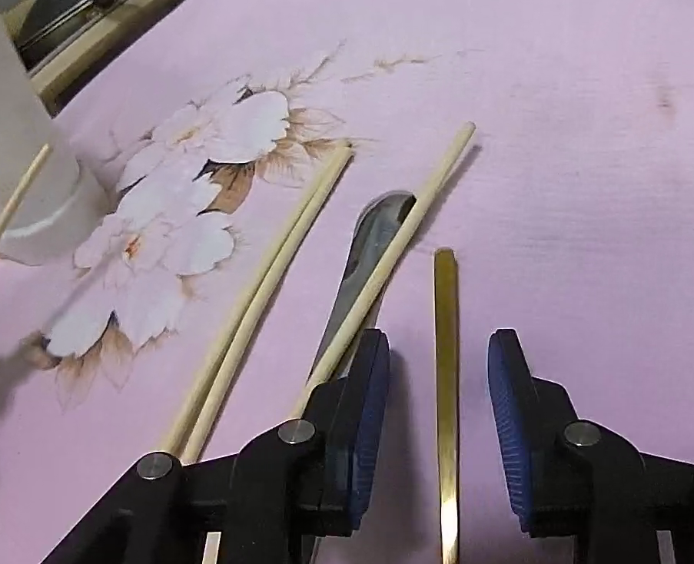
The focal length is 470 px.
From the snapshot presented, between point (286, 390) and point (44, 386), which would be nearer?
point (286, 390)

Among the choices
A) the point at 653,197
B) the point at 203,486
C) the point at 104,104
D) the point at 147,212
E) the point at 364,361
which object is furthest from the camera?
the point at 104,104

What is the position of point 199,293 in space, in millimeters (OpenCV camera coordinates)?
(-57, 5, 176)

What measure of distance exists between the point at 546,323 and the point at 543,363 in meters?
0.01

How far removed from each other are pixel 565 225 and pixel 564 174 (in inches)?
0.96

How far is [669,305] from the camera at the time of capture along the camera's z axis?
0.12 metres

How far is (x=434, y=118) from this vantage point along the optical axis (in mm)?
193

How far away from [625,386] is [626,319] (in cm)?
2.1

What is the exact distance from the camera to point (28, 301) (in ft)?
0.67

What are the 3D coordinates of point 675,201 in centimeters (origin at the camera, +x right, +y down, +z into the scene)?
(11.3, -2.5, 13.4)

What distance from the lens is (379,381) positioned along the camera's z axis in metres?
0.11

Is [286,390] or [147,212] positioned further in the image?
[147,212]

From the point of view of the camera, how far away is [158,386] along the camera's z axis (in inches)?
6.21

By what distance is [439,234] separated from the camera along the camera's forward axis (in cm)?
15.8

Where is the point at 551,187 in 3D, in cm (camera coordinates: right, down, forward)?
(7.2, -3.3, 15.4)

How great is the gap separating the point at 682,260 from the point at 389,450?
107 millimetres

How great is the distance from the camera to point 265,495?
0.07 metres

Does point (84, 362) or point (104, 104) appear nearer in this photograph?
point (84, 362)

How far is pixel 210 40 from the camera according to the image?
0.31 meters

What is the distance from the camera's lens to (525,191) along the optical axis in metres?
0.16

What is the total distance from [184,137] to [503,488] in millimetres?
221

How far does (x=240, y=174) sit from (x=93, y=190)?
0.294ft

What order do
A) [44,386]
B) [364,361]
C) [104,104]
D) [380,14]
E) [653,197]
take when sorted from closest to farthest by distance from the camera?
[364,361] → [653,197] → [44,386] → [380,14] → [104,104]
